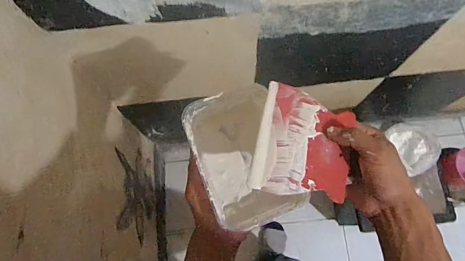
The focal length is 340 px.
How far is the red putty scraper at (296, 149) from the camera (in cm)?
38.1
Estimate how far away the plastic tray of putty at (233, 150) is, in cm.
44.5
